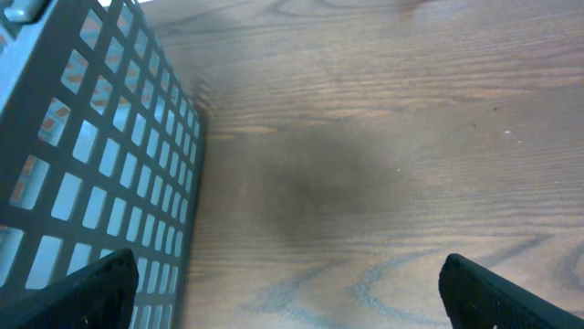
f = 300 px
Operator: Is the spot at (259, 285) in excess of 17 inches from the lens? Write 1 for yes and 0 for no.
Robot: 0
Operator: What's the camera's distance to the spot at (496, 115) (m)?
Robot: Approximately 0.380 metres
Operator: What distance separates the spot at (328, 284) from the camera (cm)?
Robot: Approximately 32.6 centimetres
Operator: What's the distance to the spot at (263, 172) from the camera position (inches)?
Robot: Approximately 15.4 inches
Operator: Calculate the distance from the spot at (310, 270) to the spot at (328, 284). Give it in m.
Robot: Approximately 0.024 metres
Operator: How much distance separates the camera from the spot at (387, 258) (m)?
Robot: Approximately 0.329 metres
